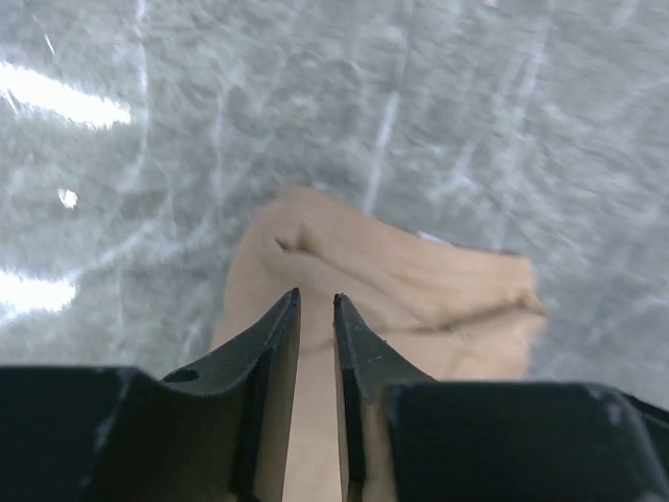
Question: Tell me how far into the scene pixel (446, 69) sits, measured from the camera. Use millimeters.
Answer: It's roughly 238 millimeters from the lens.

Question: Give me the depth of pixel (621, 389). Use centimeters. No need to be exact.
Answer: Close to 40 centimeters.

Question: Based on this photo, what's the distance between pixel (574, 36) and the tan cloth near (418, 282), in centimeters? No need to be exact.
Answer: Roughly 20 centimeters in a straight line.

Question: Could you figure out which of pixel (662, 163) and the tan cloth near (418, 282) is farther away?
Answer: Pixel (662, 163) is further away.

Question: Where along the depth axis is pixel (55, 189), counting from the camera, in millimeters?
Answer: Roughly 176 millimeters from the viewpoint.

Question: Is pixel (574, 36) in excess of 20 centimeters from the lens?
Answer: Yes.

